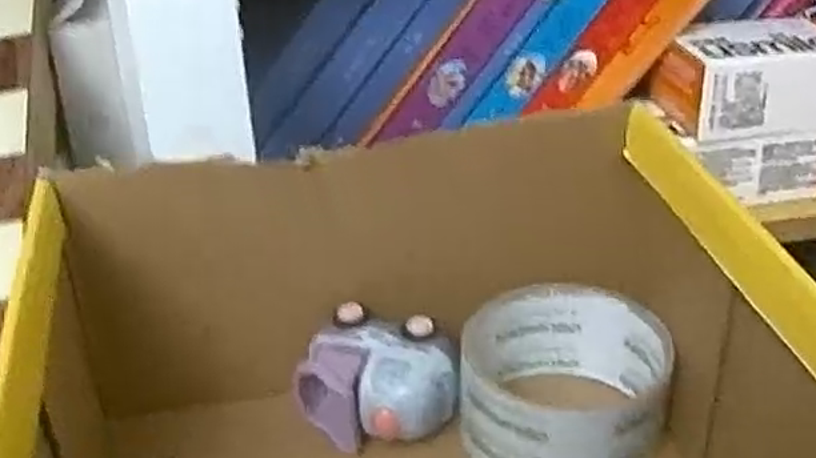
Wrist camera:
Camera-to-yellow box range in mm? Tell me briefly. Approximately 389 mm.
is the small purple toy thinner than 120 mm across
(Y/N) Y.
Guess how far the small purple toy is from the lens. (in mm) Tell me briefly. Close to 379 mm.
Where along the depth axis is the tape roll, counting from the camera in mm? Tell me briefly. Maybe 418 mm.
